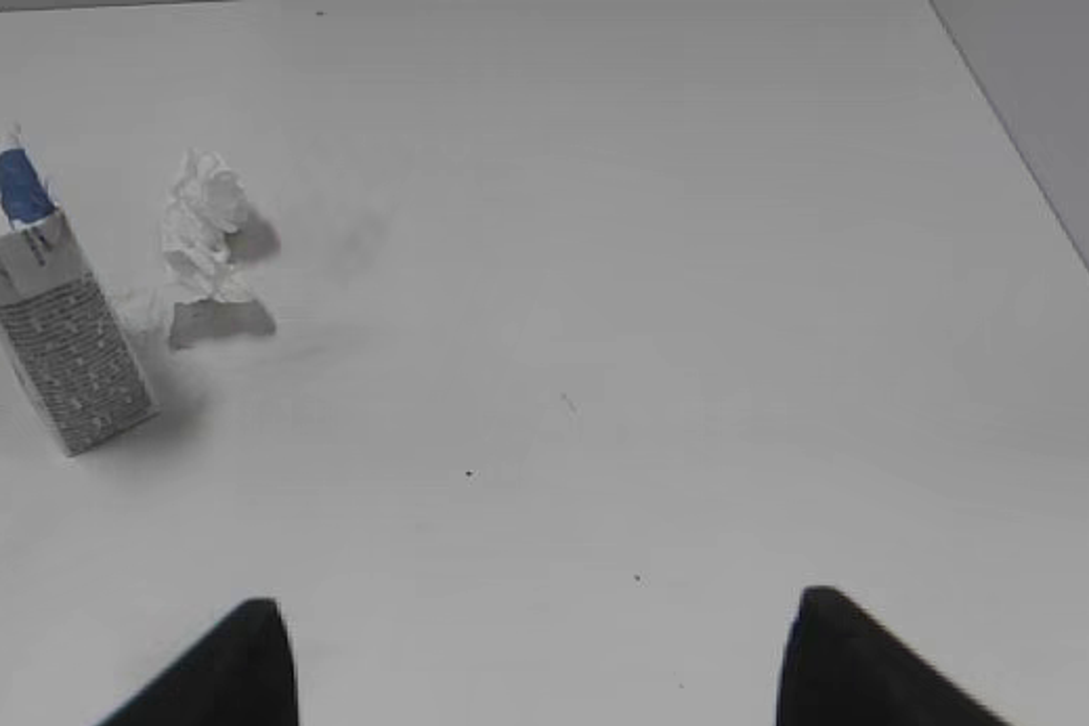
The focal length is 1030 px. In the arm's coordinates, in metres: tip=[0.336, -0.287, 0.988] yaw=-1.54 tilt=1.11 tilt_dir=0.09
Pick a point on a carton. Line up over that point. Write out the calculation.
Carton: at (66, 336)
Going straight down, the gripper lands: below the image
Error right in the image ≈ -0.183 m
Error up in the image ≈ 0.216 m
Image right, in the arm's axes = (cos(yaw), sin(yaw)) = (cos(-1.54), sin(-1.54)) = (0.031, -1.000)
Image up, in the arm's axes = (-sin(yaw), cos(yaw)) = (1.000, 0.031)
Move = error right * image right + error up * image up = -0.183 * (0.031, -1.000) + 0.216 * (1.000, 0.031) = (0.210, 0.190) m
Goal = tip + move = (0.336, -0.287) + (0.210, 0.190) = (0.546, -0.097) m
Length of the move = sqrt(0.210^2 + 0.190^2) = 0.283 m
Lined up to begin with (within 0.02 m)? 0.283 >= 0.02, so no
